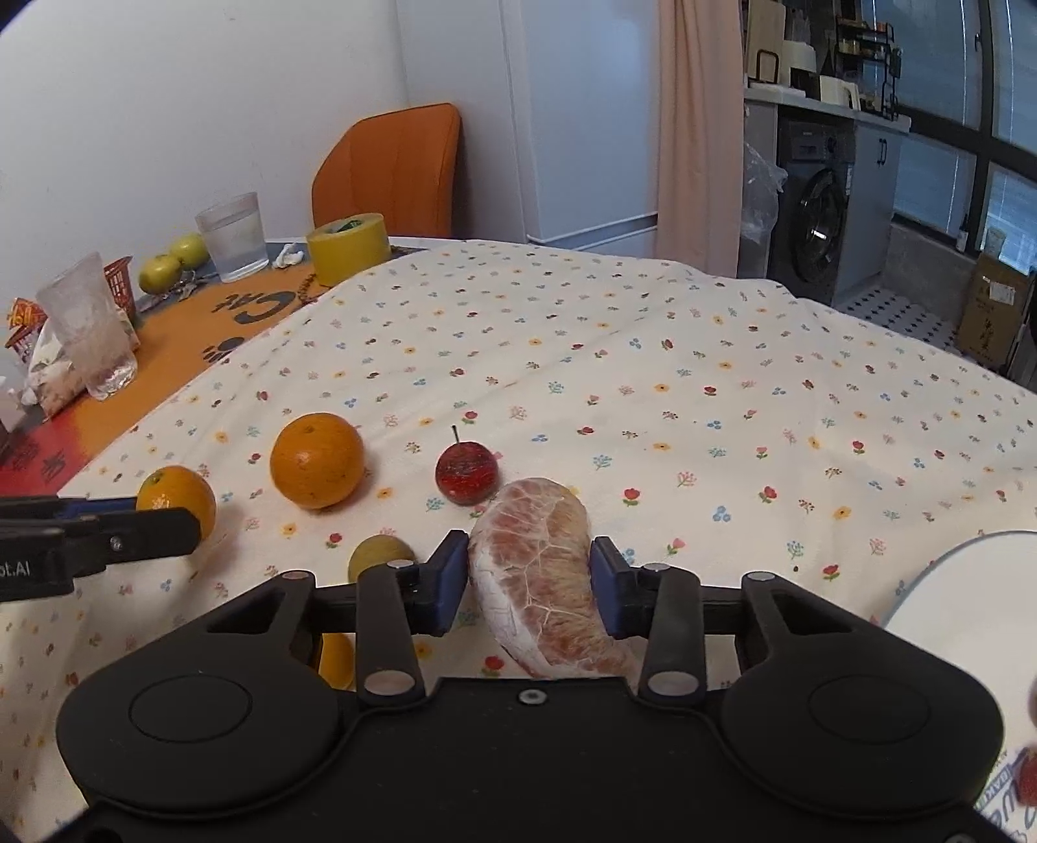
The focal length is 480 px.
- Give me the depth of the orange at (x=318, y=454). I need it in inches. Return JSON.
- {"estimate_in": 7.3}
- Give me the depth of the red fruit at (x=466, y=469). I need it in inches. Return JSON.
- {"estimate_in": 7.5}
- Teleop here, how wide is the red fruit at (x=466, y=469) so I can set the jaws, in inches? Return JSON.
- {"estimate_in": 1.0}
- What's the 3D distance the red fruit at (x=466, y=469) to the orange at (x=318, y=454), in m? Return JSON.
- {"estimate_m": 0.062}
